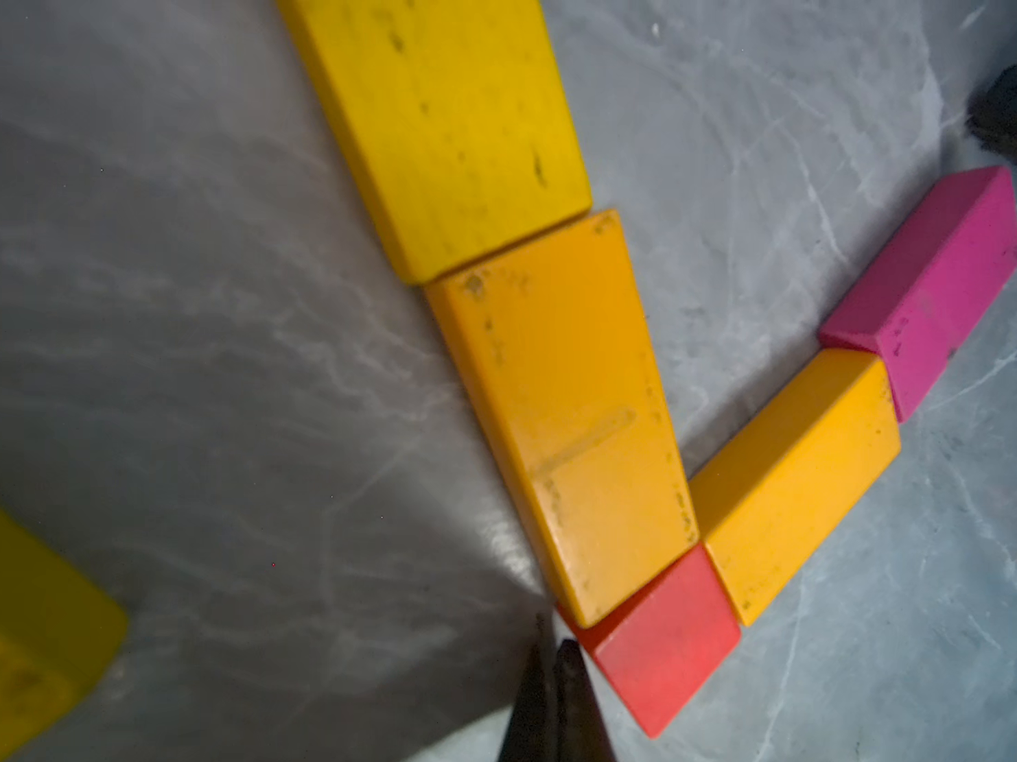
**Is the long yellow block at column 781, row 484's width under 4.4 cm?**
yes

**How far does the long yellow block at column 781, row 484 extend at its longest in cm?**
Around 6.1 cm, longest side.

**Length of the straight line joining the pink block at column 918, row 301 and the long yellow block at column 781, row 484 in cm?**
Approximately 5.7 cm.

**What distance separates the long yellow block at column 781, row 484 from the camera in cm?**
10.2 cm.

